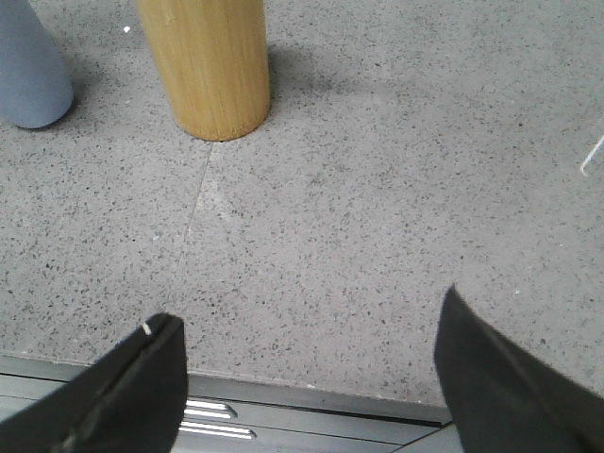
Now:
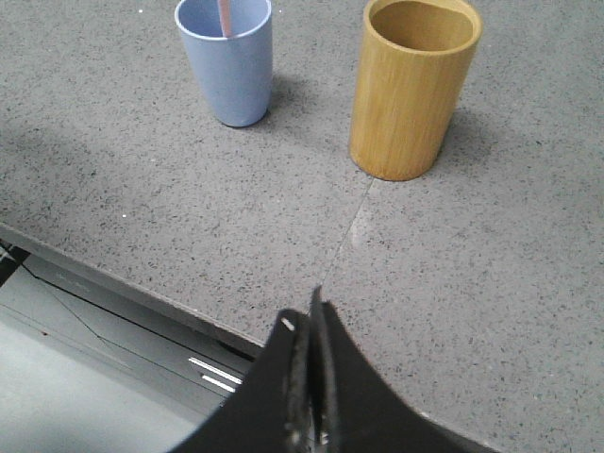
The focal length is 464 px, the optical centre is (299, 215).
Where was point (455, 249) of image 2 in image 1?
[312, 198]
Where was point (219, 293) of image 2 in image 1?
[51, 324]
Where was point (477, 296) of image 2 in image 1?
[343, 242]
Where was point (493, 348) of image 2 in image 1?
[368, 292]
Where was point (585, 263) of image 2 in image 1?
[442, 178]
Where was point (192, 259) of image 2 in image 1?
[10, 292]
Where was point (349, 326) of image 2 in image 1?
[213, 315]
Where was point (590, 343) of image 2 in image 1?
[461, 257]
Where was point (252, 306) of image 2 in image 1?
[94, 327]
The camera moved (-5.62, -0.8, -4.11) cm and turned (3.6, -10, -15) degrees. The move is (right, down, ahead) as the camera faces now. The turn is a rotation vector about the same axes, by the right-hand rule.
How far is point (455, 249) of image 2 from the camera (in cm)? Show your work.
In image 1: (312, 198)
Lens distortion: small
Corrected for the turn = (312, 198) rotated by (-3.6, 10, 15) degrees = (394, 242)
Disparity in x = 394 - 455 = -61 px
Pixels from centre = 394 - 299 = 95 px
Depth = (focal length · move right - pixels from centre · move ahead) / disparity = (464 · (-5.62) - 95 · (-4.11)) / (-61) = (-2607.68 - (-390.45)) / (-61) = -2217.23 / (-61) = 36.3 cm
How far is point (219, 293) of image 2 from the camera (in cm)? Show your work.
In image 1: (51, 324)
Lens distortion: small
Corrected for the turn = (51, 324) rotated by (-3.6, 10, 15) degrees = (123, 291)
Disparity in x = 123 - 219 = -96 px
Pixels from centre = 123 - 299 = -176 px
Depth = (focal length · move right - pixels from centre · move ahead) / disparity = (464 · (-5.62) - (-176) · (-4.11)) / (-96) = (-2607.68 - 723.36) / (-96) = -3331.04 / (-96) = 34.7 cm
